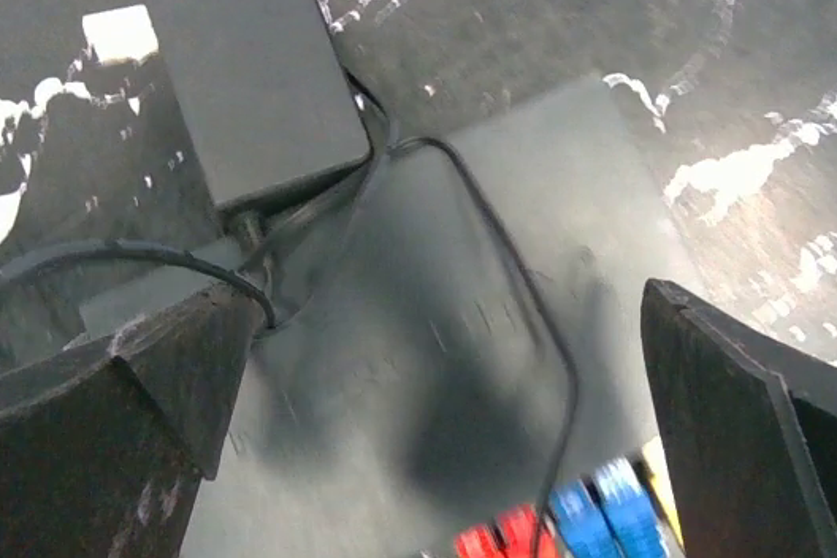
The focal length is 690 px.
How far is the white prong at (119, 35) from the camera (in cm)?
22.1
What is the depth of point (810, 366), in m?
0.093
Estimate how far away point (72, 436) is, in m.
0.082
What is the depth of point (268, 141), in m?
0.175
